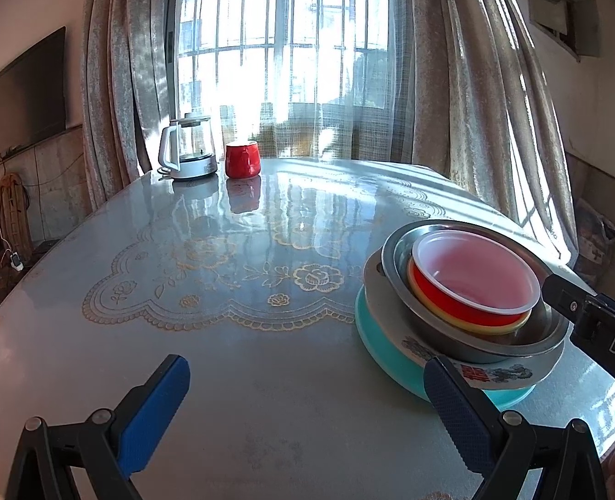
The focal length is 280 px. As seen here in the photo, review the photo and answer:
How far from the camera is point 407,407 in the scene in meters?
0.17

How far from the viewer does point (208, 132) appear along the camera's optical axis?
2.327 feet

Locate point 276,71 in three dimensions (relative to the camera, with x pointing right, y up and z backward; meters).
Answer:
(-0.127, 0.754, -1.005)

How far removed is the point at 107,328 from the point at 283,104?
1094mm

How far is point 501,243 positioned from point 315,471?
0.26 metres

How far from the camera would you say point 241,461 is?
134mm

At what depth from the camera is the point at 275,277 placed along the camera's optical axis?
0.31 metres

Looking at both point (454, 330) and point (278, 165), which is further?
point (278, 165)

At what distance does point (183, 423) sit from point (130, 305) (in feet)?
0.52

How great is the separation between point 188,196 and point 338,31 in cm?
96.6

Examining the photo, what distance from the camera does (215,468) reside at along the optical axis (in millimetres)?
127

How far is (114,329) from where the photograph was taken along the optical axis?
0.22 meters

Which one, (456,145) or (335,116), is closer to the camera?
(456,145)

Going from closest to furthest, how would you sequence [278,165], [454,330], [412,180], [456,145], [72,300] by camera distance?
[454,330], [72,300], [412,180], [278,165], [456,145]

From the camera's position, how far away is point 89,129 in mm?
895

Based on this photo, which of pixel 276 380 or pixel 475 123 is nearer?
pixel 276 380

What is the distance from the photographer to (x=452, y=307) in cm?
16.6

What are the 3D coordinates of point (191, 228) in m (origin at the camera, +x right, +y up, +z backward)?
(-0.183, 0.036, -0.419)

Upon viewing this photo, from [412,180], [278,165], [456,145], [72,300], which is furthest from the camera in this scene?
[456,145]

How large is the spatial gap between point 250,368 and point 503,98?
118.8 centimetres

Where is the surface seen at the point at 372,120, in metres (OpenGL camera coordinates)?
(0.281, 0.565, -1.105)

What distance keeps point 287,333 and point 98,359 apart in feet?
0.59

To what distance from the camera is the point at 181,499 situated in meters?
0.10
